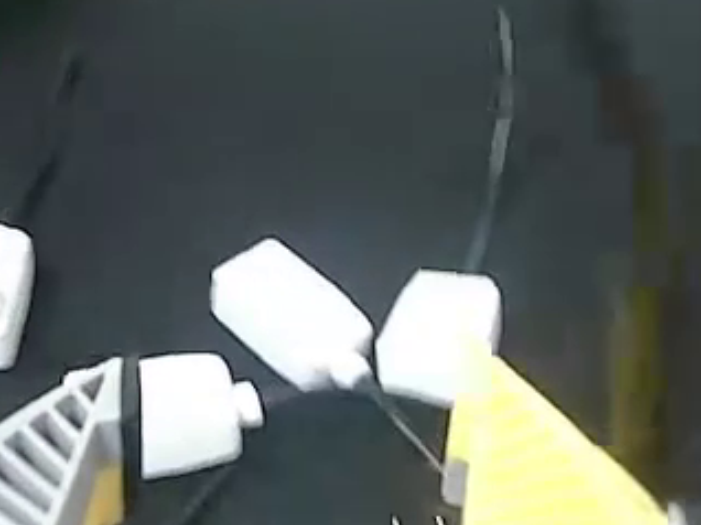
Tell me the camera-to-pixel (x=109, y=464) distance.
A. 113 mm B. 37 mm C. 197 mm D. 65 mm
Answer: A
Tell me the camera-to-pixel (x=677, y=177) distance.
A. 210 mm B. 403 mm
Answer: B
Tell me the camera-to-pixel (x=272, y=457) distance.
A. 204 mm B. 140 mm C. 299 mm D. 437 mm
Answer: C
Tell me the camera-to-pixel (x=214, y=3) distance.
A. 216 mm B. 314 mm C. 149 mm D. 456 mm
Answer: D
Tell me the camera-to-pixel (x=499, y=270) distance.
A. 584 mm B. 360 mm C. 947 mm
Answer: B
